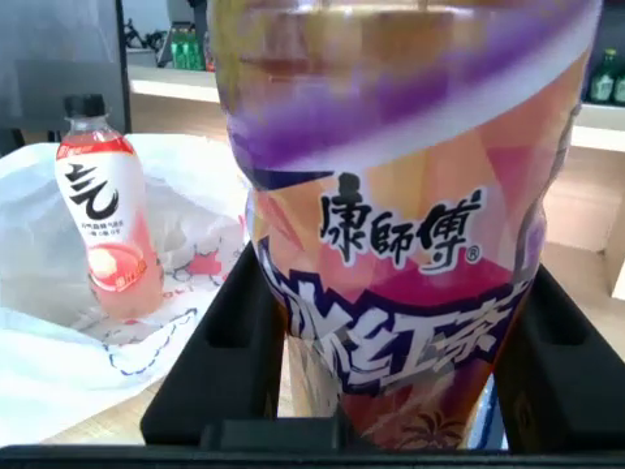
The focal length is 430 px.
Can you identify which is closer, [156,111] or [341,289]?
[341,289]

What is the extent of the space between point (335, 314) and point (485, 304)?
0.03 meters

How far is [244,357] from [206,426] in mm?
16

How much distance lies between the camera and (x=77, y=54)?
64.4cm

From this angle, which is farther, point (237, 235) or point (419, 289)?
point (237, 235)

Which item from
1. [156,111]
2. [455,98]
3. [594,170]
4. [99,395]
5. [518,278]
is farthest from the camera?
[156,111]

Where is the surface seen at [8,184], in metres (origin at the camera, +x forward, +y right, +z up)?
(0.400, -0.267, 0.044)

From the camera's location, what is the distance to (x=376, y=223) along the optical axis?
0.210 feet

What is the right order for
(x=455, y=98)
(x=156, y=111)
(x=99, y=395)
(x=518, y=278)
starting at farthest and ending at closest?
(x=156, y=111), (x=99, y=395), (x=518, y=278), (x=455, y=98)

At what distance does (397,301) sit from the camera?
0.233 feet

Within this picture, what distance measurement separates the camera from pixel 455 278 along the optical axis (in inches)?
2.73

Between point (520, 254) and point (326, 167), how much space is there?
0.123 ft

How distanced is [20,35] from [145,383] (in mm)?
579

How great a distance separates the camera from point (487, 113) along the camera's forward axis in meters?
0.06

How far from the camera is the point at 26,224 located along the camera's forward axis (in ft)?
1.45

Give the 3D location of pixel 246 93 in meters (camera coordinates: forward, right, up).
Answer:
(0.062, -0.009, 0.020)

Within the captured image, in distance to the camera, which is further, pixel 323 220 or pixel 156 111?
pixel 156 111

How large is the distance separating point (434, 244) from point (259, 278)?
0.05m

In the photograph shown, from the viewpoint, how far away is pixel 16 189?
1.344ft

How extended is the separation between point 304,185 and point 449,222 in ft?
0.07

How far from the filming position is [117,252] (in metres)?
0.39

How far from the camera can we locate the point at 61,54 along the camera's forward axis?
0.65m

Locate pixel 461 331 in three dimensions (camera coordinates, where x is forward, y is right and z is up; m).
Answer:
(0.077, 0.028, -0.018)
